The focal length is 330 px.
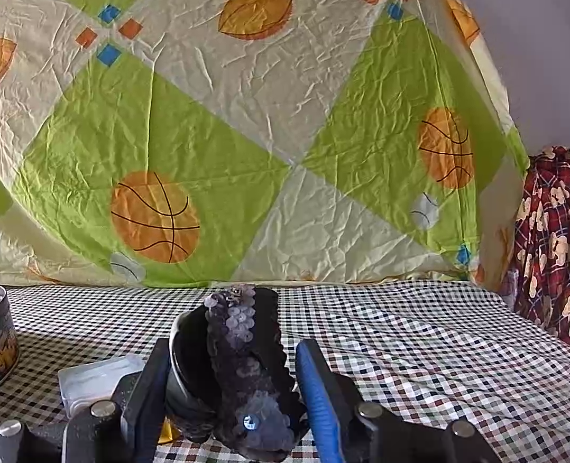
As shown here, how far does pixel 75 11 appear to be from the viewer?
1.428 feet

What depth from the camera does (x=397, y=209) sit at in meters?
0.566

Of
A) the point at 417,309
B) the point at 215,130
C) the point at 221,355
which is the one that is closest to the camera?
the point at 221,355

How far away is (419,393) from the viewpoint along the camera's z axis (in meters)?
0.239

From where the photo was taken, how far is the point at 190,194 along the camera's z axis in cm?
51.4

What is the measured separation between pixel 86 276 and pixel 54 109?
32.8 centimetres

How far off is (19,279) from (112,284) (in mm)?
221

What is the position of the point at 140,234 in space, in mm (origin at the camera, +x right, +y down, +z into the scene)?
(-241, 3, 510)

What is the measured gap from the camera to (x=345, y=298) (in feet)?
1.639

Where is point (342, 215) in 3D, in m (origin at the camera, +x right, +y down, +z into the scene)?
(0.099, -0.028, 0.555)

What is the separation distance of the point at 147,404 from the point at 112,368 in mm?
205

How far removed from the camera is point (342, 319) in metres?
0.420

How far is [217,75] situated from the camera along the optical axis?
1.640ft

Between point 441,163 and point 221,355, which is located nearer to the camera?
point 221,355

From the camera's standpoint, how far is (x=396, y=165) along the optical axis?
559 mm

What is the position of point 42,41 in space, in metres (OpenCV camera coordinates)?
(-0.456, -0.403, 0.429)

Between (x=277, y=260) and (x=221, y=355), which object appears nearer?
(x=221, y=355)

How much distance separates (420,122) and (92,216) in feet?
2.040

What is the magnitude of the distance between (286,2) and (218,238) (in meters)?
0.465

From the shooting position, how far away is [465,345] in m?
0.329

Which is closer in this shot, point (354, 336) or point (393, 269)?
point (354, 336)

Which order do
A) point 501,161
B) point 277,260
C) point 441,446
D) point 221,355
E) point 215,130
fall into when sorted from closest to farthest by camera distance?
point 441,446, point 221,355, point 215,130, point 277,260, point 501,161

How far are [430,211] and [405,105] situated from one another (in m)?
0.201
